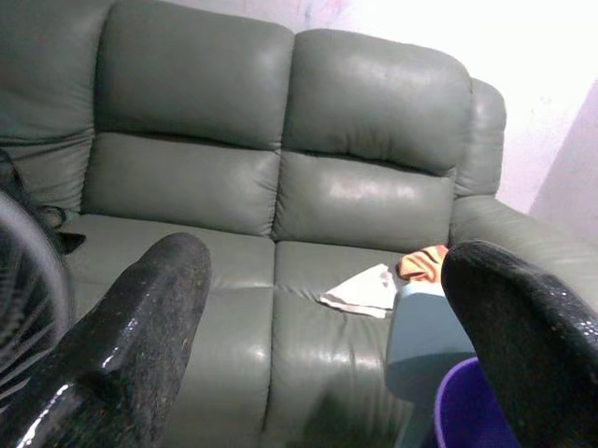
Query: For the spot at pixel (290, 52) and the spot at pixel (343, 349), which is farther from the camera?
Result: the spot at pixel (290, 52)
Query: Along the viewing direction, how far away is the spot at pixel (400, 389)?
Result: approximately 57.9 centimeters
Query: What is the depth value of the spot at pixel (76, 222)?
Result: approximately 89.0 centimeters
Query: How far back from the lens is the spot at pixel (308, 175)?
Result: approximately 103.7 centimeters
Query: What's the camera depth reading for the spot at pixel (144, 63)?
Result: approximately 93.6 centimeters
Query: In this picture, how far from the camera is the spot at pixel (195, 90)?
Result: approximately 95.4 centimeters
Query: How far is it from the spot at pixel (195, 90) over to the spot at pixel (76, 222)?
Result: approximately 43.4 centimeters
